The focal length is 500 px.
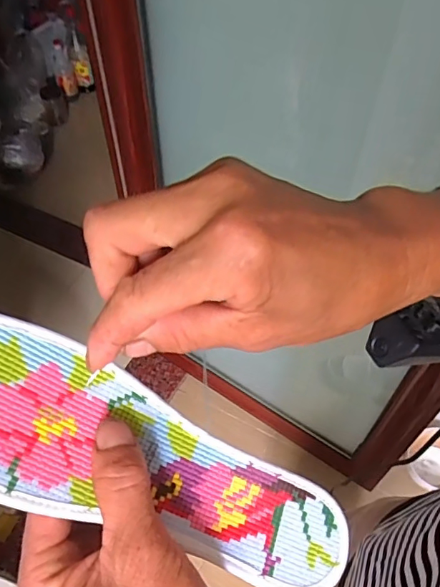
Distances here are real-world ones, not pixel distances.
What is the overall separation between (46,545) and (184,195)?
142 mm

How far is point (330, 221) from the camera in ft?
0.638

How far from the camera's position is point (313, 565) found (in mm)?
215

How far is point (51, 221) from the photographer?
6.566ft

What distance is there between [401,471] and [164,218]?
4.057 feet

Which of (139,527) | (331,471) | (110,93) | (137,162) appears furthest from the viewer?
(331,471)

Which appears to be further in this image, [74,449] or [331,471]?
[331,471]

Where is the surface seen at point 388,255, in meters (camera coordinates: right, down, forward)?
(0.064, -0.013, 0.201)

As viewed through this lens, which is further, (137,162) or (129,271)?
(137,162)

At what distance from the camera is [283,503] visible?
22.6 cm

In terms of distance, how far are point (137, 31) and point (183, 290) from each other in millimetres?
728

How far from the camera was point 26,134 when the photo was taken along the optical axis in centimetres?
184.5

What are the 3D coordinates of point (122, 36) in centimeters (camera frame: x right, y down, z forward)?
(-14.3, -35.6, 81.0)

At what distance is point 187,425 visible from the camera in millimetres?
222

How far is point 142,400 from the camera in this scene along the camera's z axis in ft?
0.719

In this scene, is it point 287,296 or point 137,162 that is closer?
point 287,296

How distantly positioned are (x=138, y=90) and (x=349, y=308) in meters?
0.762

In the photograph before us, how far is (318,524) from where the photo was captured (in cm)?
22.7

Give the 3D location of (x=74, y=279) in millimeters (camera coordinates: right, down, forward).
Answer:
(-502, -37, 1751)

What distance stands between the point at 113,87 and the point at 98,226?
764mm

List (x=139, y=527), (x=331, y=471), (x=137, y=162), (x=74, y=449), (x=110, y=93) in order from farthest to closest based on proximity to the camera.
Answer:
(x=331, y=471)
(x=137, y=162)
(x=110, y=93)
(x=74, y=449)
(x=139, y=527)

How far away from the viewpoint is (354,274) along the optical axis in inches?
7.55

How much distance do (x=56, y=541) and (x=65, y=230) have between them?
2.004 m
